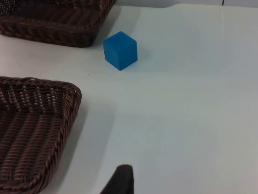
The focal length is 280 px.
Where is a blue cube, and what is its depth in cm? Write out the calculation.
Location: (120, 50)
Endpoints: (112, 35), (129, 64)
Size in pixels = sqrt((129 - 112)**2 + (64 - 35)**2) = 34 px
Physical size ~ 6.7 cm
Distance from the camera = focal length * physical size / size in pixels = 280 * 6.7 / 34 = 55.2 cm
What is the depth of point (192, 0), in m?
0.726
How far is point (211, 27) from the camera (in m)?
0.665
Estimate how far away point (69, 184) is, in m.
0.413
